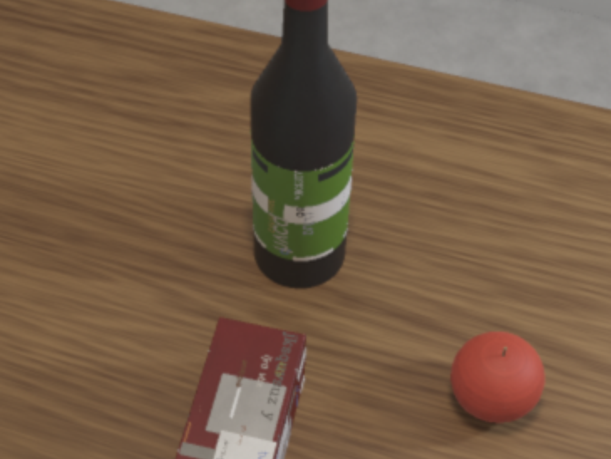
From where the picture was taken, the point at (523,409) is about 92.6 cm away.
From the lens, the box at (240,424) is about 88.0 cm away.
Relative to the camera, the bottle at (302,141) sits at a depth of 88.2 cm.
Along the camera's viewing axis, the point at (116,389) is 96.9 cm out.
